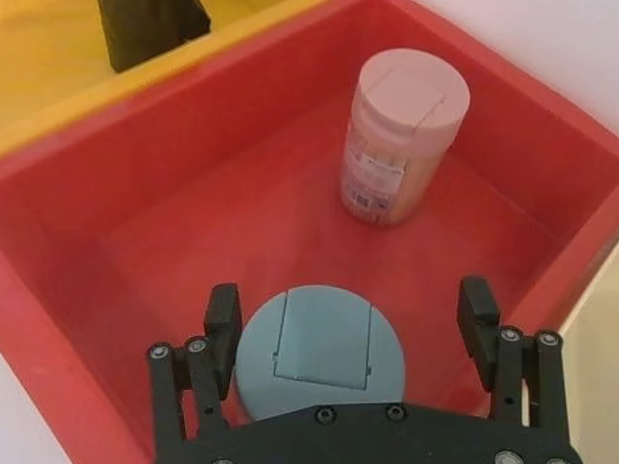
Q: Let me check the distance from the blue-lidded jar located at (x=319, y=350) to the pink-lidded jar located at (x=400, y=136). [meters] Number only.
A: 0.102
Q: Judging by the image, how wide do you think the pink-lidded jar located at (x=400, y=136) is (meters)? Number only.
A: 0.046
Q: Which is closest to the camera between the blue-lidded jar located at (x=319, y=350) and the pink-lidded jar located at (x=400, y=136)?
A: blue-lidded jar
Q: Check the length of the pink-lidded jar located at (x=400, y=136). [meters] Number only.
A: 0.088
